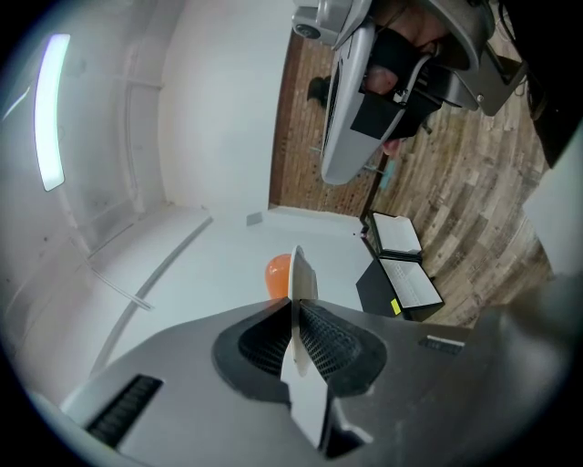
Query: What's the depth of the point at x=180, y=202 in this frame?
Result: around 5.7 feet
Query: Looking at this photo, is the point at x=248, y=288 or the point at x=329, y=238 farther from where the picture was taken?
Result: the point at x=329, y=238
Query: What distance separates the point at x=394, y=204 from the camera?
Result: around 4.3 feet
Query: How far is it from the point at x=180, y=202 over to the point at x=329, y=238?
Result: around 7.2 feet
